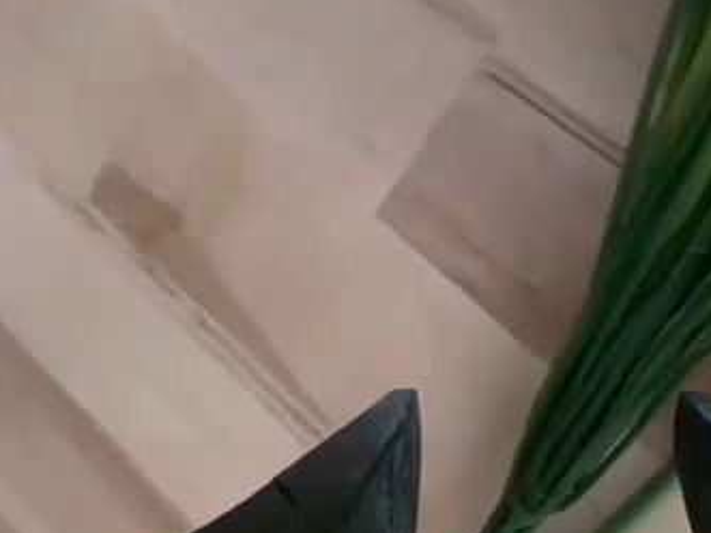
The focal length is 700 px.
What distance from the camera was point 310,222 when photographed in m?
0.152

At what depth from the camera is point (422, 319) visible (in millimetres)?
141

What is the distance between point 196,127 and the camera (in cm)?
16.5

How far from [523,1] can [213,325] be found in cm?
9.7

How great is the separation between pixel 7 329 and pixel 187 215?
0.067m

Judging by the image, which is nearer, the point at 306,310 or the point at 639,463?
the point at 639,463

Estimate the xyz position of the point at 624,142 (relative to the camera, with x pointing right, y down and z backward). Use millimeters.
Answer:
(48, -22, -119)

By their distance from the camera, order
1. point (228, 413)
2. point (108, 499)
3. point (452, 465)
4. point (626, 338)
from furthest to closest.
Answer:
1. point (108, 499)
2. point (228, 413)
3. point (452, 465)
4. point (626, 338)

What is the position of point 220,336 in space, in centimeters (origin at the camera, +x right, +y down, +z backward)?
(-3.0, 1.6, -16.6)

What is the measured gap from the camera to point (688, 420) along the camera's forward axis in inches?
3.54

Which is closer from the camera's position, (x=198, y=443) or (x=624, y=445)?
(x=624, y=445)

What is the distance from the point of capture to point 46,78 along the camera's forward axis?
7.35 inches

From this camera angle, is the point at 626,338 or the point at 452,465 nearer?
the point at 626,338

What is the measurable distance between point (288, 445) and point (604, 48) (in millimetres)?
106

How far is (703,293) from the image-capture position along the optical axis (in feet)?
0.334

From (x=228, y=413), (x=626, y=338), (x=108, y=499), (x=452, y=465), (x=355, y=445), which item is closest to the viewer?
(x=355, y=445)

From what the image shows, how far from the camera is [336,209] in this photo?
149 millimetres

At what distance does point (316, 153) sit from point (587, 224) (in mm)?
59

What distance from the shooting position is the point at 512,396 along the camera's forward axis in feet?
0.433

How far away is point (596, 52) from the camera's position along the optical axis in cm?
12.0

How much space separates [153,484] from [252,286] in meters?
0.058

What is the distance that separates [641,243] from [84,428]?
0.147 metres

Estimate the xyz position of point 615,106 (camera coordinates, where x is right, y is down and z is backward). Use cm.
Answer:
(4.6, -2.9, -11.9)
